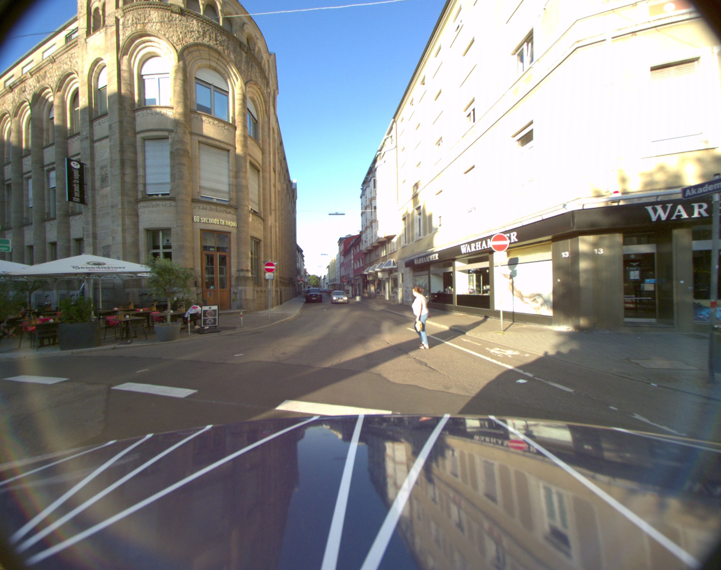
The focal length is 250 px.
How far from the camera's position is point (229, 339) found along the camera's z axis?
32.4 ft

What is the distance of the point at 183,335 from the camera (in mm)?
10192

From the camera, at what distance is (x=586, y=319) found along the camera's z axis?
7.58 meters

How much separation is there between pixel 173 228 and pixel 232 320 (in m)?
6.84

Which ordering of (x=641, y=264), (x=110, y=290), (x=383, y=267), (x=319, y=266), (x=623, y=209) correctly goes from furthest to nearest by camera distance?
(x=319, y=266)
(x=383, y=267)
(x=110, y=290)
(x=641, y=264)
(x=623, y=209)

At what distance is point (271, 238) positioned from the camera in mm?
20634

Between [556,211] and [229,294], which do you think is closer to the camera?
[556,211]

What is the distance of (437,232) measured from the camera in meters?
16.3

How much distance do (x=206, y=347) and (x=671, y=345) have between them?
12976 millimetres

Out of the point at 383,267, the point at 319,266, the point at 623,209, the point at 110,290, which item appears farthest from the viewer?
the point at 319,266

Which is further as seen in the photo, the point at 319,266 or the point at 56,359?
the point at 319,266

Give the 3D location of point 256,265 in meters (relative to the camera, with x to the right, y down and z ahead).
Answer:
(-8.32, -1.73, 19.91)

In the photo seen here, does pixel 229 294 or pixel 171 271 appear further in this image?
pixel 229 294

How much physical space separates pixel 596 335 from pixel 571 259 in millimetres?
2340

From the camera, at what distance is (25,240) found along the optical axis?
20292 mm

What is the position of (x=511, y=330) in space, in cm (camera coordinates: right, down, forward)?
(560, 160, 949)

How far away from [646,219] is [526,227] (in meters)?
3.19

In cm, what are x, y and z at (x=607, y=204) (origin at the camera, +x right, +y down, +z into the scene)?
(651, -219, 670)

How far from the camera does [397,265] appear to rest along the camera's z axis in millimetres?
24454

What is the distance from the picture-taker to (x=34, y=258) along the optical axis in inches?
811

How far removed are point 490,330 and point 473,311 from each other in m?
3.30

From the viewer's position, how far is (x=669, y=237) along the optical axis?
6.96 meters

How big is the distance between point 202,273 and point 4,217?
21.7m
